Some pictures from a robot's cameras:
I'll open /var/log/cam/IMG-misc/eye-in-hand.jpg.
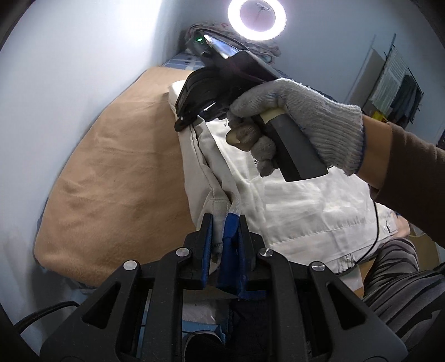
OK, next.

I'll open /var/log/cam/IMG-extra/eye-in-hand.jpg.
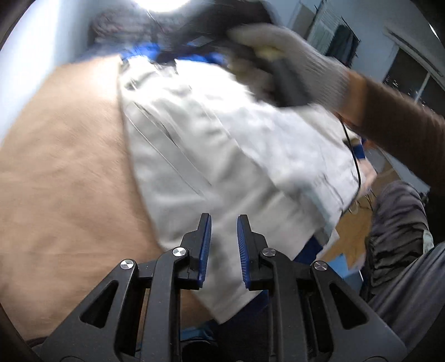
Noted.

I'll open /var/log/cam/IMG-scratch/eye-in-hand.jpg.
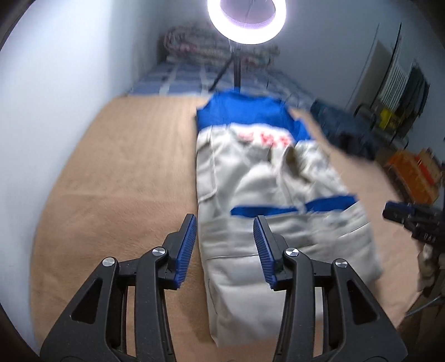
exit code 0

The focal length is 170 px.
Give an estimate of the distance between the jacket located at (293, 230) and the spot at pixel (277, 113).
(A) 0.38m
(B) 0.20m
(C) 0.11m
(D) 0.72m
(A)
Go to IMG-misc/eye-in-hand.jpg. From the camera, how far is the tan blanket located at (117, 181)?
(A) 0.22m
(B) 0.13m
(A)
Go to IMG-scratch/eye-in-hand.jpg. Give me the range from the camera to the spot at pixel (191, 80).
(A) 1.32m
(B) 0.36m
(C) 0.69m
(C)
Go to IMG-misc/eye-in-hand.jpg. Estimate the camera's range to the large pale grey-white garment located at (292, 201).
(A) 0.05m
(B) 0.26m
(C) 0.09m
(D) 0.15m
(B)
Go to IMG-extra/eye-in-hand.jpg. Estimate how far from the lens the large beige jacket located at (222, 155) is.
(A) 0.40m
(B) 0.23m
(B)
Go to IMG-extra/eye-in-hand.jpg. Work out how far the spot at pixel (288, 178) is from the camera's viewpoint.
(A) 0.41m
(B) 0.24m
(B)
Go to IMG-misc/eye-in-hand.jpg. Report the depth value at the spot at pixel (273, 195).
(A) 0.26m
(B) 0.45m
(A)
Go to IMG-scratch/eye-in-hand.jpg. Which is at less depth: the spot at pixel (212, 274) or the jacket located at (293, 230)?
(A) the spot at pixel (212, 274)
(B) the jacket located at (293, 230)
(A)
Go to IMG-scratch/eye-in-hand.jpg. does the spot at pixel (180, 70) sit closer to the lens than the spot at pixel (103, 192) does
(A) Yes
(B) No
(B)
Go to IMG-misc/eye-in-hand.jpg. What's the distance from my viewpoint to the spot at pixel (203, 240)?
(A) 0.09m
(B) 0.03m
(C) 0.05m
(A)
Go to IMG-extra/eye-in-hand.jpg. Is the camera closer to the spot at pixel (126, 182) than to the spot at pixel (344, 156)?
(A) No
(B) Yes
(B)
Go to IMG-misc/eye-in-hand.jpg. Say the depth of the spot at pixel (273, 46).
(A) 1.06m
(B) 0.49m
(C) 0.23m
(A)
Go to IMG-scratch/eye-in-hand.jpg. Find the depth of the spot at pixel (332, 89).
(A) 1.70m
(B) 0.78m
(A)
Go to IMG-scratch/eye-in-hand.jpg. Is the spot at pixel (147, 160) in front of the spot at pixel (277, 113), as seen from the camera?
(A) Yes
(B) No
(A)
